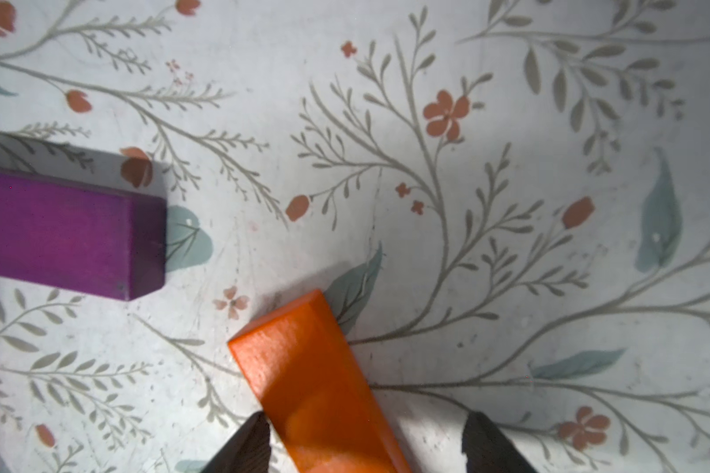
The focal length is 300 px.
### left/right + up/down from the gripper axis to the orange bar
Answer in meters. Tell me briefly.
About 0.024 meters left and 0.027 meters up.

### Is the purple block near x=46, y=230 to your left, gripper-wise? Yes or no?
Yes.

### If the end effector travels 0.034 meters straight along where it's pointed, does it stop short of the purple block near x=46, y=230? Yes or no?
No.

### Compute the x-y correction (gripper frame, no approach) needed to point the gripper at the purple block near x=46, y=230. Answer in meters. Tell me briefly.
Shift 0.093 meters left and 0.057 meters up.

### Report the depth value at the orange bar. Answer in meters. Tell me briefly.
Approximately 0.087 meters.

